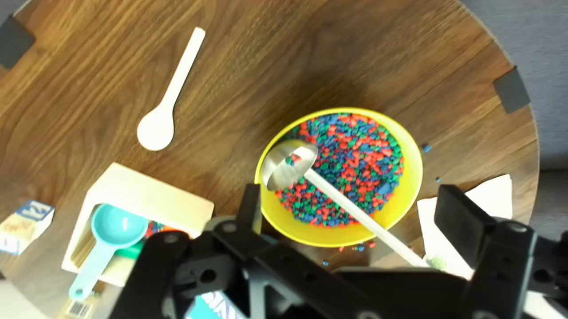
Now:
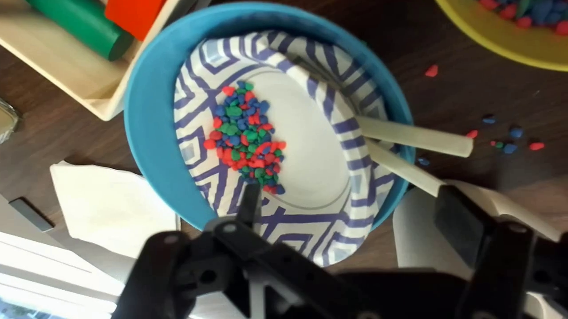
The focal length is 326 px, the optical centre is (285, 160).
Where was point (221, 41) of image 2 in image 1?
hidden
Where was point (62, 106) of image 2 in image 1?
hidden
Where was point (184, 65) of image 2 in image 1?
hidden
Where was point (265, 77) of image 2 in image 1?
hidden
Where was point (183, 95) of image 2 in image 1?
hidden
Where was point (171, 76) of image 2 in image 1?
hidden
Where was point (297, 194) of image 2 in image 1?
hidden
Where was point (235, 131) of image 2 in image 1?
hidden
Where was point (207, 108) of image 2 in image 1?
hidden
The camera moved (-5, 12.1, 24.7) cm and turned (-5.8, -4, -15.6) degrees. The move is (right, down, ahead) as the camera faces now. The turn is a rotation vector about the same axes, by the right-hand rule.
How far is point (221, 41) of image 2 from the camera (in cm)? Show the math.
Match in image 1: hidden, so can't triangulate
Depth by eye ≈ 17.1 cm
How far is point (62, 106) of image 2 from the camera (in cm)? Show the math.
Match in image 1: hidden, so can't triangulate
Depth by eye ≈ 28.6 cm
